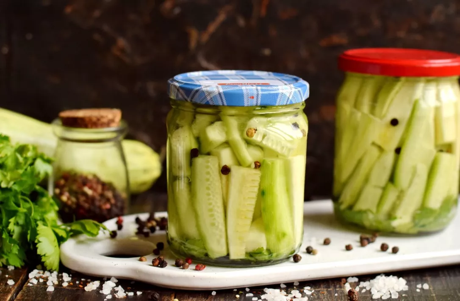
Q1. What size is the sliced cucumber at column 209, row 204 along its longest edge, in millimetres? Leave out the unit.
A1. 62

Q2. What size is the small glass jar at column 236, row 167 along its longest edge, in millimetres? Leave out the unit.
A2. 116

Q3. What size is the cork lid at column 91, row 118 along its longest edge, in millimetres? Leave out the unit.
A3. 44

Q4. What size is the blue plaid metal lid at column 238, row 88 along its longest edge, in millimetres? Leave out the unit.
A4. 83

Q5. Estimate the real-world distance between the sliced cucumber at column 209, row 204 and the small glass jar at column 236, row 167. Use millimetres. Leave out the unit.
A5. 28

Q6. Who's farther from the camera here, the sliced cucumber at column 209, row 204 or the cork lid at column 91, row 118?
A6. cork lid

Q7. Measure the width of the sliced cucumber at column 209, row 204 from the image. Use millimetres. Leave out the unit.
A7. 18

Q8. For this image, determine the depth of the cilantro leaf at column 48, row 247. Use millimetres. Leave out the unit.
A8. 547

